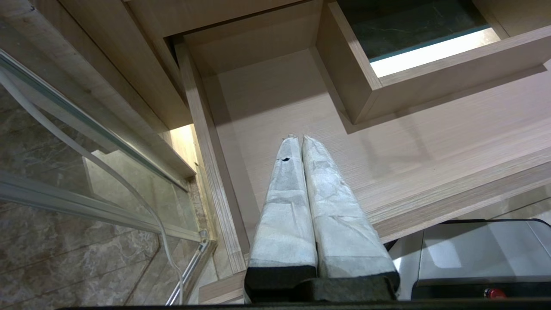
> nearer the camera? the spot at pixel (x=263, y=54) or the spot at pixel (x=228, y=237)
spot at pixel (x=228, y=237)
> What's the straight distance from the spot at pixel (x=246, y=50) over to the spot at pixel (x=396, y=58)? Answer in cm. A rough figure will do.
34
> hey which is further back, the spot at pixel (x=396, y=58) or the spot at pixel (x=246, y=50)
spot at pixel (x=396, y=58)
